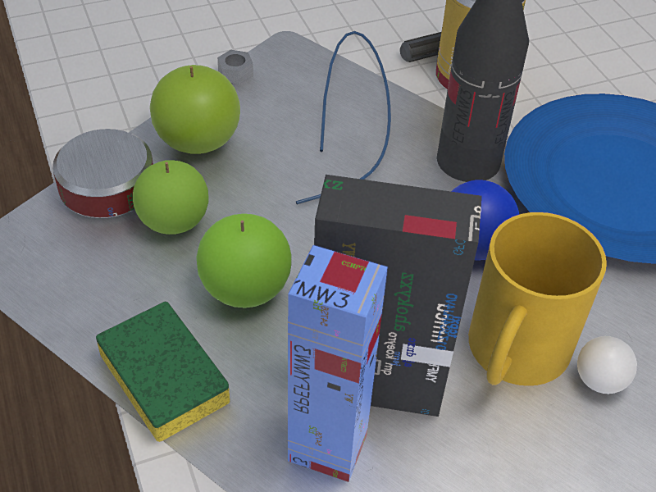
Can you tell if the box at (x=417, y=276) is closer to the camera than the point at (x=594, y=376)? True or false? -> true
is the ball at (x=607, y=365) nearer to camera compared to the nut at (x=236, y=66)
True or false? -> true
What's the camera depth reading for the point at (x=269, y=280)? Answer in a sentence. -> That's 70.8 centimeters.
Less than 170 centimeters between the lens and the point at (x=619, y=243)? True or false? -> true
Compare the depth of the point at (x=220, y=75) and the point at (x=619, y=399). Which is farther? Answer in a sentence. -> That's the point at (x=220, y=75).
